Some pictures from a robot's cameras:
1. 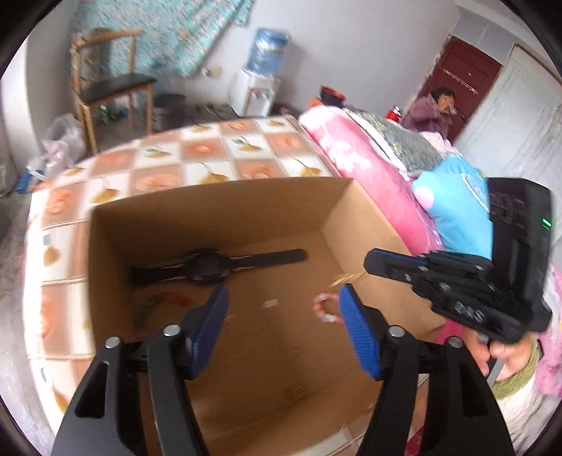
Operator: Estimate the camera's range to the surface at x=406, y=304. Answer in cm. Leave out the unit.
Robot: 21.4
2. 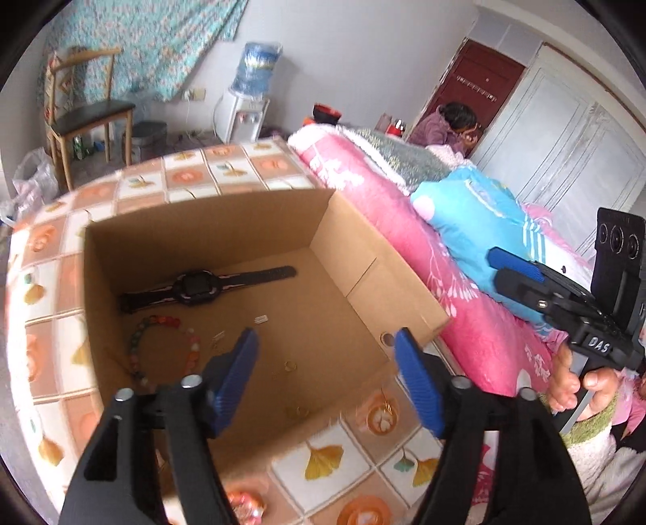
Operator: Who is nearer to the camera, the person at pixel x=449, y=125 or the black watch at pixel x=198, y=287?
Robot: black watch
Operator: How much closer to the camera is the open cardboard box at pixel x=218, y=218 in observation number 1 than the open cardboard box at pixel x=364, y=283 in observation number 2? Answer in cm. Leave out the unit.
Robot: 9.3
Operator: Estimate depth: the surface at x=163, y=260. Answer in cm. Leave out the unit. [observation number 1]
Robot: 22.8
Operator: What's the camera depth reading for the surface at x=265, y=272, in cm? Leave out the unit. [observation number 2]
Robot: 31.9
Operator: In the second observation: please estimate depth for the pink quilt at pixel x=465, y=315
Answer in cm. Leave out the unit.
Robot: 39.0
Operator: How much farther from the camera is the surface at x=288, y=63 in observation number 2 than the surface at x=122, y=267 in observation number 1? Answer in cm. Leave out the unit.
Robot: 112.4
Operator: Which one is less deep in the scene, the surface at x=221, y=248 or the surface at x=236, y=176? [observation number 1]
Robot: surface at x=221, y=248
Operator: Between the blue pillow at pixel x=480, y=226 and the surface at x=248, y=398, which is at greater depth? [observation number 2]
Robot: blue pillow at pixel x=480, y=226
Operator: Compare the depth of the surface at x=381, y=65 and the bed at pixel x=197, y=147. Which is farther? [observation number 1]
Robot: surface at x=381, y=65
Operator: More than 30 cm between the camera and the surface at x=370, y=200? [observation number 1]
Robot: no
